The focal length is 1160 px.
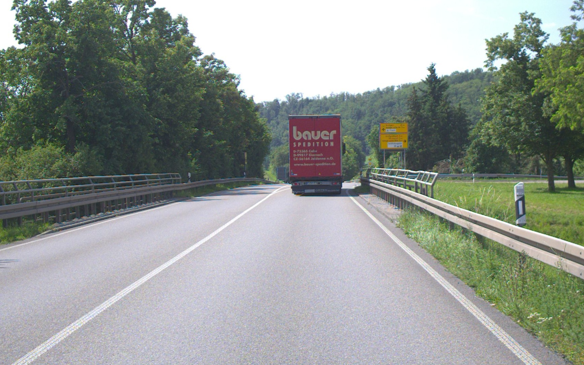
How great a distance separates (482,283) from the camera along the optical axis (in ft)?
47.1

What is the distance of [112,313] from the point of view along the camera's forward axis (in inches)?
477

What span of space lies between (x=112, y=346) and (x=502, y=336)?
3.44 meters

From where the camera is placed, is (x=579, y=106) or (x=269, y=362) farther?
(x=579, y=106)

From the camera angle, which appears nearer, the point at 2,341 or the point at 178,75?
the point at 2,341

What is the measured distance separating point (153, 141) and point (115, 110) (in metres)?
2.92

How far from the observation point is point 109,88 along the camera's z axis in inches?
2338

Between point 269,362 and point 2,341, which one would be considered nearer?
point 269,362

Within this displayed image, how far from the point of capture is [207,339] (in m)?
10.2

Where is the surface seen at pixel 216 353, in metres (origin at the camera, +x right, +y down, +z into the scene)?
(-0.61, 1.37, 9.41)

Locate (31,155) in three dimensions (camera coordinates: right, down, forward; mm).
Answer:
(-12154, -1273, 54284)

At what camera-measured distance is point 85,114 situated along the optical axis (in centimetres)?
5587

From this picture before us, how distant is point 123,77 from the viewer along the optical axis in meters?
58.7

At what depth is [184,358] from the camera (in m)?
9.20

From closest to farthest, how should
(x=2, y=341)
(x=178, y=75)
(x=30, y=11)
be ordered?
(x=2, y=341) < (x=30, y=11) < (x=178, y=75)

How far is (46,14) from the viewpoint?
58870 mm

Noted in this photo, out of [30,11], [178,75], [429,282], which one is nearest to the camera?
[429,282]

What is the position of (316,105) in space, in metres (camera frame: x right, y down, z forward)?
(1.20, -3.67, 56.17)

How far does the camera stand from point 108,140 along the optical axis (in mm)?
59188

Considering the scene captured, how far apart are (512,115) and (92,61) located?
3153 centimetres

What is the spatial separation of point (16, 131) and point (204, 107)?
14369mm

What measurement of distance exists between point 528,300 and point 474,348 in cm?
295

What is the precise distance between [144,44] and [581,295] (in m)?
58.9
